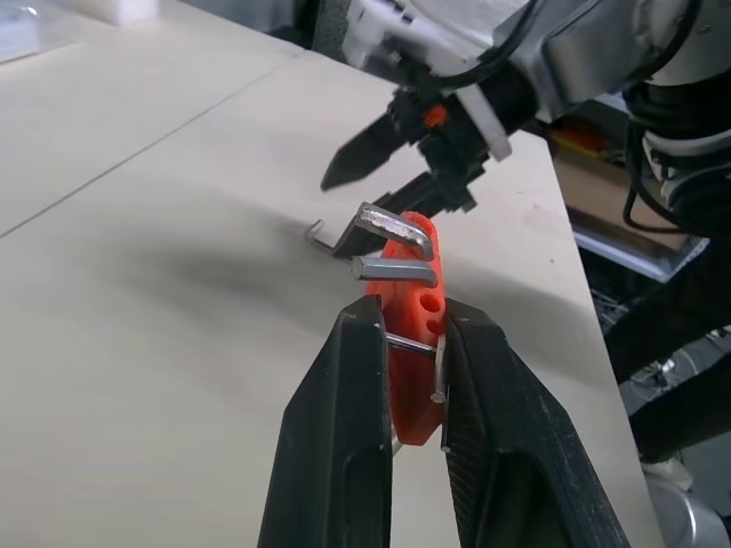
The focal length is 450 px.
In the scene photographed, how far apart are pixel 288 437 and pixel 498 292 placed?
0.299m

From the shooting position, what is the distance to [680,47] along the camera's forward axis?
208 mm

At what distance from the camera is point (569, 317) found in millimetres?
346

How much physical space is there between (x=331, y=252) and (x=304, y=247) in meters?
0.019

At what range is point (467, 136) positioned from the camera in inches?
9.07

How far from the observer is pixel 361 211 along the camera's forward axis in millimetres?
101

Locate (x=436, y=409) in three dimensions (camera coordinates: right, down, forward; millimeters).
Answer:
(13, 24, 82)

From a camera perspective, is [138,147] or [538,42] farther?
[138,147]

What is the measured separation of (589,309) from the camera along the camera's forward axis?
36.4 cm

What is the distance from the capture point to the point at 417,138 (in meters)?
0.236

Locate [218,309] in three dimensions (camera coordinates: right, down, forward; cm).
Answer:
(-7.9, 1.8, 23.7)

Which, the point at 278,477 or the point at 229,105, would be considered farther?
the point at 229,105

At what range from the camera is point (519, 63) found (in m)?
0.216

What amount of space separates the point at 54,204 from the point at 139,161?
0.239 feet

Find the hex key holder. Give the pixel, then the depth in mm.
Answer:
[411,388], 84 mm

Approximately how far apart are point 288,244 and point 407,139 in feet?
0.357

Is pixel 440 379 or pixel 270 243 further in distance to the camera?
pixel 270 243

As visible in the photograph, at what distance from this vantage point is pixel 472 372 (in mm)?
70
